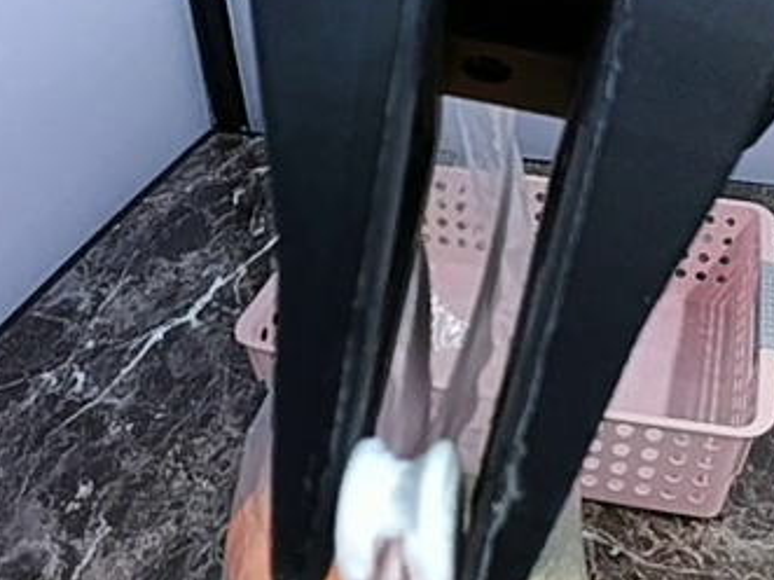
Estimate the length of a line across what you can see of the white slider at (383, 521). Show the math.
True span: about 1.1 cm
Edge pixels: (337, 519), (457, 525)
Span in the image = sqrt((457 - 337)^2 + (525 - 519)^2) = 120 px
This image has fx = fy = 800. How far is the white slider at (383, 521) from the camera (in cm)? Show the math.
Distance from the camera = focal length * true span / span in the image = 800 * 1.1 / 120 = 7.3 cm
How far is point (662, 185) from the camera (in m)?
0.064
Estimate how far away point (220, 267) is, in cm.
64.6
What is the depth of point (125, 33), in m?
0.755
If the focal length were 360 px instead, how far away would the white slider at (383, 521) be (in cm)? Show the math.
Distance from the camera = focal length * true span / span in the image = 360 * 1.1 / 120 = 3.3 cm
